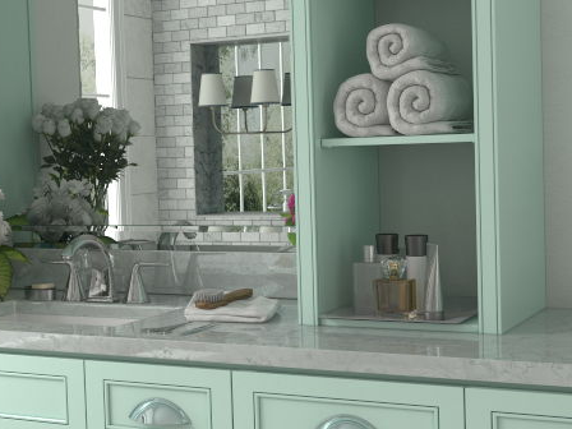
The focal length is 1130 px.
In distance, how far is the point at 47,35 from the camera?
141 inches

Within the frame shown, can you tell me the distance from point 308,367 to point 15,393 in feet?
2.71

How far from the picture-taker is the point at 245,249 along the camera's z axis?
3307mm

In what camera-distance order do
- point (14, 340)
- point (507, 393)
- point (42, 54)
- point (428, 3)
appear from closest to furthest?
point (507, 393)
point (14, 340)
point (428, 3)
point (42, 54)

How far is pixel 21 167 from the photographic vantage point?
3.66m

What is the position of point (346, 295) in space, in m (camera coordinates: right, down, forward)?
(0.15, 0.21, 2.92)

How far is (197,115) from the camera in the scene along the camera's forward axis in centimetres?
336

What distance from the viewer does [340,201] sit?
9.47 feet

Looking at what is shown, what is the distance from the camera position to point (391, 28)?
8.81 feet

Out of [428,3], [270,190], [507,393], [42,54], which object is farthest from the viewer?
[42,54]

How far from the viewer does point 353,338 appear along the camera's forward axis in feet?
8.40

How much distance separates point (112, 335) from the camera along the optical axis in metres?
2.70

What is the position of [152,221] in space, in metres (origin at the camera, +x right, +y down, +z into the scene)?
(-0.41, 0.02, 3.45)

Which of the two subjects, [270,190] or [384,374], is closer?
[384,374]

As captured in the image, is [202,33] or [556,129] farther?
[202,33]

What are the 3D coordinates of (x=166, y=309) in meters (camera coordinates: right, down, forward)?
(-0.34, 0.27, 3.17)

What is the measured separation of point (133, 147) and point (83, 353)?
3.05ft

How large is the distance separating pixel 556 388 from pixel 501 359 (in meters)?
0.12

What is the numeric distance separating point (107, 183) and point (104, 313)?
1.51ft

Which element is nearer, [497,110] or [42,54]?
[497,110]

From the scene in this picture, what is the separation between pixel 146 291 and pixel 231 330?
2.01 feet

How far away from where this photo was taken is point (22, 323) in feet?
9.57

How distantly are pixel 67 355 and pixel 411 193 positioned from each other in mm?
1021
